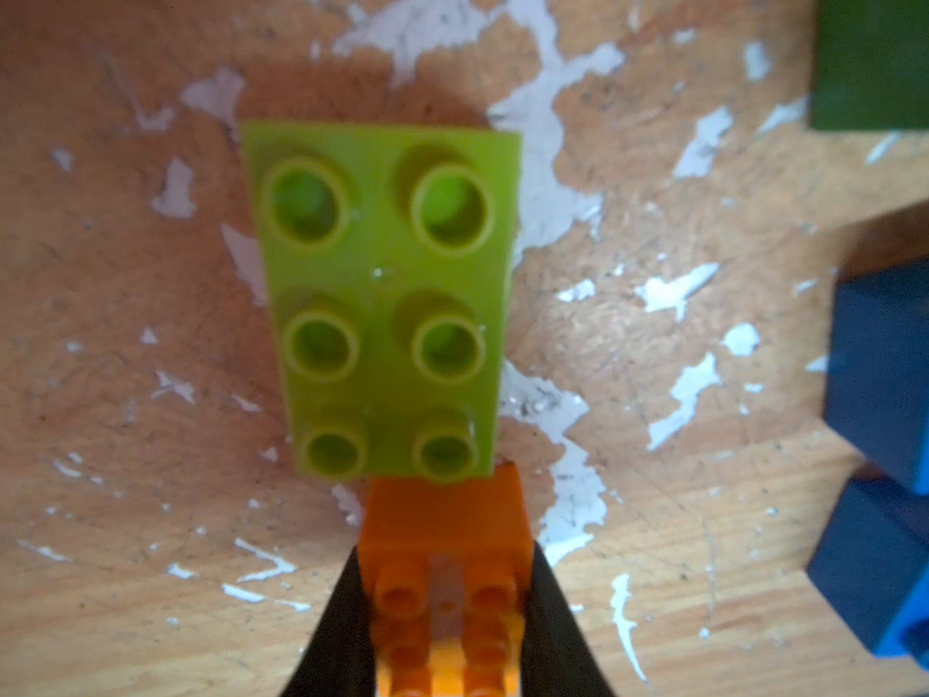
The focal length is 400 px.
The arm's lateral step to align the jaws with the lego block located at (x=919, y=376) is 73 mm to the right.
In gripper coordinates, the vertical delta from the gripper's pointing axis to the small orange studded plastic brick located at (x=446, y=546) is 26 mm up.
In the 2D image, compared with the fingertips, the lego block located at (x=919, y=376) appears higher.
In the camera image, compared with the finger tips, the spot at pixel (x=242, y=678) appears lower.
